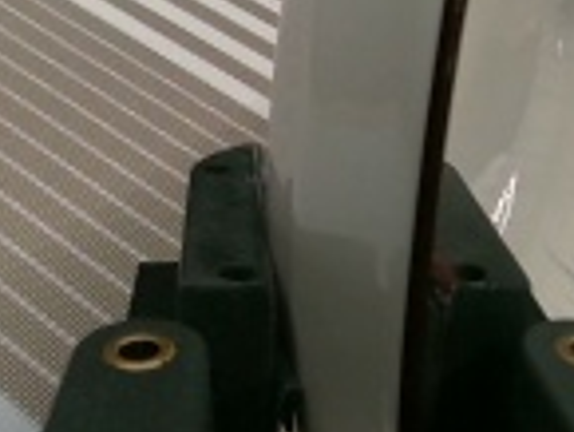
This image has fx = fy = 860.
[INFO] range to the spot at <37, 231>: 27.0cm
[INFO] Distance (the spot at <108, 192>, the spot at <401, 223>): 23.0cm
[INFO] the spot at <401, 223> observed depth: 7.0cm
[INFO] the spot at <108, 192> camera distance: 28.9cm
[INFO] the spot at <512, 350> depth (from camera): 7.8cm
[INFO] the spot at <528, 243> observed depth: 20.4cm
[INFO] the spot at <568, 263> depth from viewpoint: 20.7cm
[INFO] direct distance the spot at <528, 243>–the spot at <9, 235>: 15.6cm
